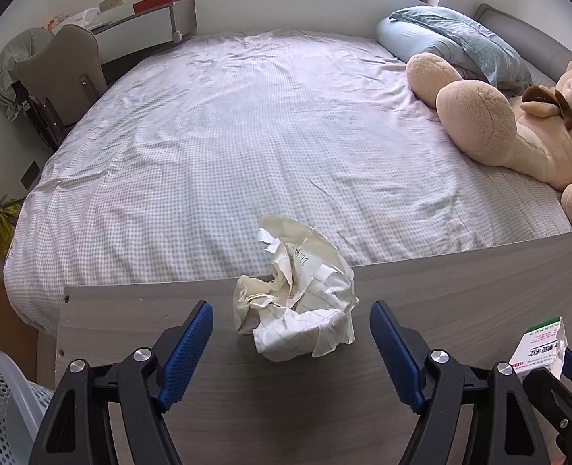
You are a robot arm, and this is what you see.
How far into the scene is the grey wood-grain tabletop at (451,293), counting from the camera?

6.4 in

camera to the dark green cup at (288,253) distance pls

I don't see the dark green cup anywhere in the frame.

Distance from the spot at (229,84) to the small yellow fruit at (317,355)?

I don't see the small yellow fruit anywhere in the frame.

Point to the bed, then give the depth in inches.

(230,141), 15.8 in

